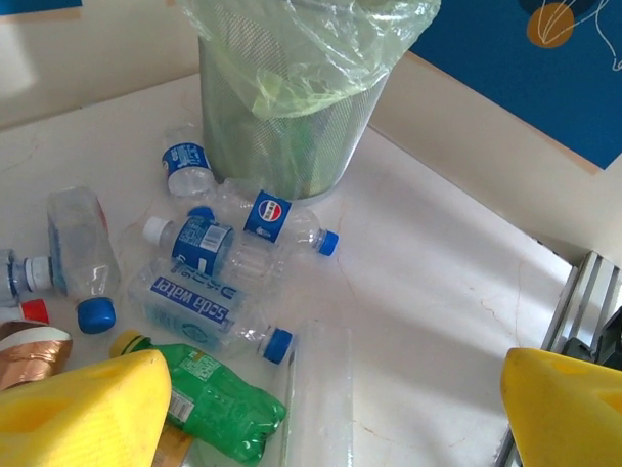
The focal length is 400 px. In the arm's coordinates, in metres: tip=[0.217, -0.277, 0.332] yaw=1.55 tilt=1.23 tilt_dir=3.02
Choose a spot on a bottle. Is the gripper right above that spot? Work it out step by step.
Bottle: at (219, 410)
Where the gripper would land: below the picture
Error right in the picture: about -0.026 m
Error up in the picture: about 0.075 m
Picture right, in the arm's axes = (cos(yaw), sin(yaw)) = (cos(1.55), sin(1.55)) = (0.021, 1.000)
Picture up, in the arm's axes = (-sin(yaw), cos(yaw)) = (-1.000, 0.021)
Move = error right * picture right + error up * picture up = -0.026 * (0.021, 1.000) + 0.075 * (-1.000, 0.021) = (-0.076, -0.024) m
New position = tip + move = (0.217, -0.277) + (-0.076, -0.024) = (0.141, -0.301) m
Distance to move = sqrt((-0.076)^2 + (-0.024)^2) = 0.080 m
Lined up (within 0.02 m)? 0.080 >= 0.02, so no
